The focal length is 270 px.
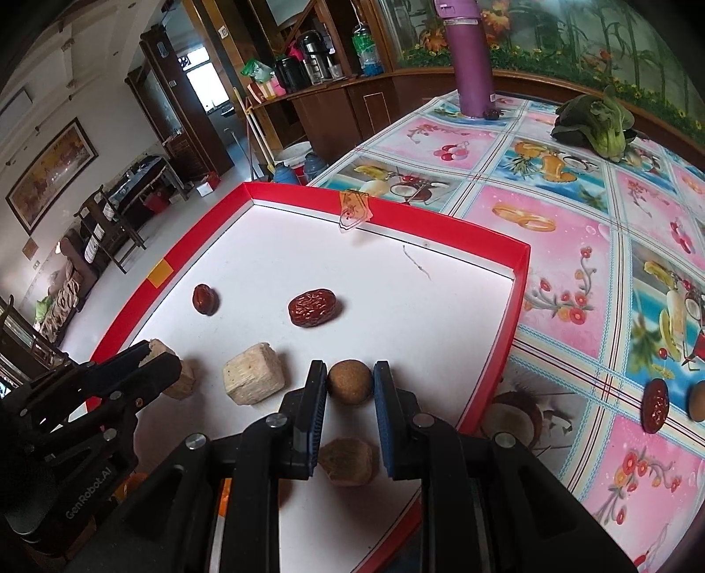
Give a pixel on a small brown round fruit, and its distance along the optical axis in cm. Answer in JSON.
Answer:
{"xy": [350, 382], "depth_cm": 10.8}

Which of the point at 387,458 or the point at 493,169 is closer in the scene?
the point at 387,458

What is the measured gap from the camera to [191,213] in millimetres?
2512

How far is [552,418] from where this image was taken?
0.09 metres

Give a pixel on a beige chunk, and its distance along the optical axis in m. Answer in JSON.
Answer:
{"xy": [348, 460], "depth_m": 0.096}

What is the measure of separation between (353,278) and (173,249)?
0.17 metres

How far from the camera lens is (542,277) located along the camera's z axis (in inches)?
5.51

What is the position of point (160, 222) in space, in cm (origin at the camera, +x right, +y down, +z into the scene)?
(-245.0, -97.5, 279.2)

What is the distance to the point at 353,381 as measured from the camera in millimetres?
108

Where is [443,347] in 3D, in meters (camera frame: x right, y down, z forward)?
(0.048, 0.025, 0.130)

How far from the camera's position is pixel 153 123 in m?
2.85

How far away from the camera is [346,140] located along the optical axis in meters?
1.33

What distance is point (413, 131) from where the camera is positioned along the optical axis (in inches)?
12.02

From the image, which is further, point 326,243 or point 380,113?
point 380,113

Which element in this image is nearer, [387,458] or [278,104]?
[387,458]

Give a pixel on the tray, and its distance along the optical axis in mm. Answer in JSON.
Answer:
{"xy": [473, 408], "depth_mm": 99}

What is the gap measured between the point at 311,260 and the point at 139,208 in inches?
164.73

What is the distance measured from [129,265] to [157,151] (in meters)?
2.39

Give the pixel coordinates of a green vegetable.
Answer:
(595, 121)

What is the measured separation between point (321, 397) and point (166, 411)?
12.9 cm

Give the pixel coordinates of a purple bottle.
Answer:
(473, 57)

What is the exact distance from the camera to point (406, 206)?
0.16 m
